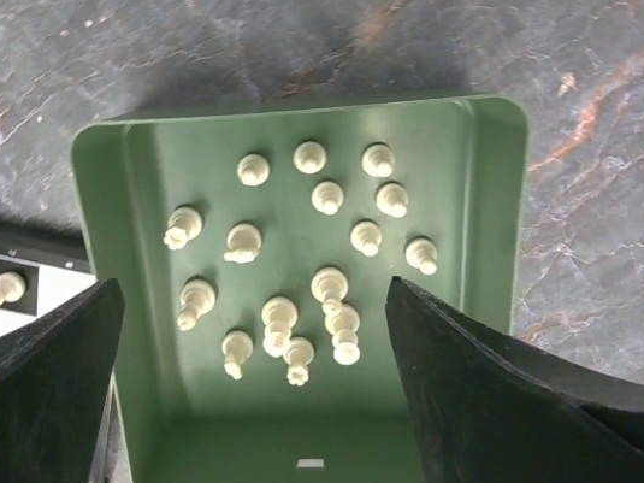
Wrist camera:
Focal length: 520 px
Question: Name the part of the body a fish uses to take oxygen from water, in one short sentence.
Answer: A fish uses its gills to take oxygen from water.

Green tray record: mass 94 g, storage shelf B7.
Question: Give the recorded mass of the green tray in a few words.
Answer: 94 g

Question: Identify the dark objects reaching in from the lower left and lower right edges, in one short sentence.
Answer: They are most likely the fingers of the gripper that carries the camera.

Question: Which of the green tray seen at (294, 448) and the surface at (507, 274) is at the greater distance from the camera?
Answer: The green tray seen at (294, 448).

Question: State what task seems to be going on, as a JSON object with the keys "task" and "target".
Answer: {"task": "picking up or placing game pieces", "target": "cream-coloured chess pieces in a green tray"}

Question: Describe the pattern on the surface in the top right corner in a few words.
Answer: grey marble-like with pale and reddish veins

